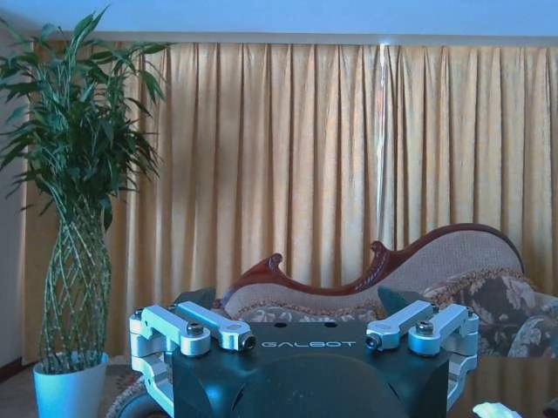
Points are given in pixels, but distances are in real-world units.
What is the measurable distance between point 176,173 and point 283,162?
0.78m

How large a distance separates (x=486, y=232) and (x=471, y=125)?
982 millimetres

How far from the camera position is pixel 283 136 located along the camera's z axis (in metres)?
2.46

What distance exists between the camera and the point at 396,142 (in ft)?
8.09

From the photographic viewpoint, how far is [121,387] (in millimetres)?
2128

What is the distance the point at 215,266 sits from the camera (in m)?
2.48

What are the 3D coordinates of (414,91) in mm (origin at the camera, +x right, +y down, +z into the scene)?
(977, -896, 2487)

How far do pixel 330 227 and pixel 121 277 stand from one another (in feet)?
5.04

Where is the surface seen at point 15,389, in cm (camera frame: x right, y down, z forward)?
(-165.9, 110.2, 213.9)

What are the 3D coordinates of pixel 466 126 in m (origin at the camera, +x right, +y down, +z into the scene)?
(1.358, -0.636, 2.483)

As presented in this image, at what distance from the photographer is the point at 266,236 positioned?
2459 millimetres

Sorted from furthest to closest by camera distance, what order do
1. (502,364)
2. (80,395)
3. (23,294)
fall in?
(23,294), (80,395), (502,364)

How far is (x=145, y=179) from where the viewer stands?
8.106ft

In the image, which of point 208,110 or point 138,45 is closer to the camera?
point 138,45

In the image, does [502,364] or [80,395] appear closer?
[502,364]

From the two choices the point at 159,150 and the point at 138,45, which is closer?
the point at 138,45

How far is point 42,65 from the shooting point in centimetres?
160.4

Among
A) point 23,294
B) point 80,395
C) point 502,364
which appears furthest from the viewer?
point 23,294

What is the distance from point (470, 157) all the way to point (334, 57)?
4.017 feet

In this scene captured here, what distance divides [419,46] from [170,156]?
1984 mm

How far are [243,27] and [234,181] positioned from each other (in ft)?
3.32

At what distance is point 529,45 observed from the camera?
2.45m

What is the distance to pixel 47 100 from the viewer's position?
1.65 metres
